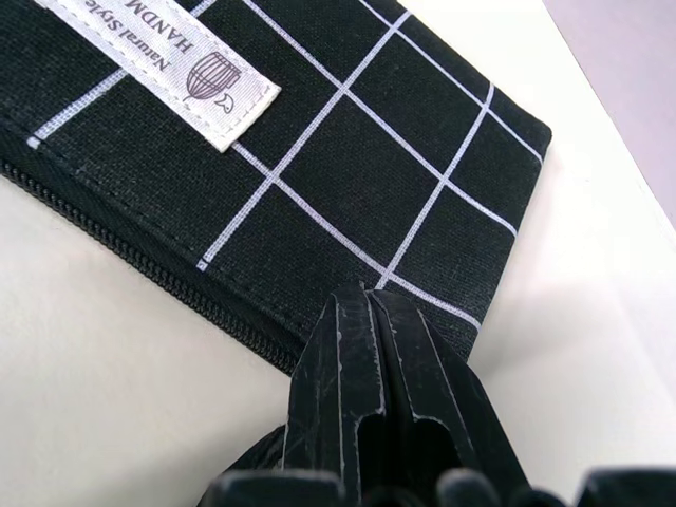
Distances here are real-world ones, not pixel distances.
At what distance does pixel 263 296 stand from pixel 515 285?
94 millimetres

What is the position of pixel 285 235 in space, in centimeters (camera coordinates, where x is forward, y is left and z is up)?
(10.0, 1.1, 0.4)

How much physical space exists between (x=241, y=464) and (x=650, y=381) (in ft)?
0.507

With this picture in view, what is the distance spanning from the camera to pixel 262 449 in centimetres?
8.6

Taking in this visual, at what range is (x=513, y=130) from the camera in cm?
15.1

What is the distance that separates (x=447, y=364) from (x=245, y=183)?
62mm

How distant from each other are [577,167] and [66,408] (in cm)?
19.9

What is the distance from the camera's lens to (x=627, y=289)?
166 mm

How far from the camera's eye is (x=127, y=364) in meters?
0.092

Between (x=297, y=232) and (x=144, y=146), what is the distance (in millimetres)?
40

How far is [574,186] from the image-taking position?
6.85 inches

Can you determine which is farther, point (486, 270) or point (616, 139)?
point (616, 139)

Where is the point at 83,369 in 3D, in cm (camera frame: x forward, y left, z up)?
(8.9, 5.4, -2.5)

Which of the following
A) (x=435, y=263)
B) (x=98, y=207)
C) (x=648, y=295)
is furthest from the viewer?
(x=648, y=295)

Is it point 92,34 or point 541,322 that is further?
point 541,322

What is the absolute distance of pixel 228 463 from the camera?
0.303 feet

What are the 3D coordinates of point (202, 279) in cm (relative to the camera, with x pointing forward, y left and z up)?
(9.0, 2.8, -0.6)

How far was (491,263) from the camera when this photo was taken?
12.6cm

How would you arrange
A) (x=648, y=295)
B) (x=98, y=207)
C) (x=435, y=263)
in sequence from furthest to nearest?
(x=648, y=295)
(x=435, y=263)
(x=98, y=207)

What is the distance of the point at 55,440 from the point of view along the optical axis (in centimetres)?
8.4

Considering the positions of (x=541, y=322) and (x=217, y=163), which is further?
(x=541, y=322)

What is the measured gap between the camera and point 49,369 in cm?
8.7

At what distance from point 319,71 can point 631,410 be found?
0.156 meters
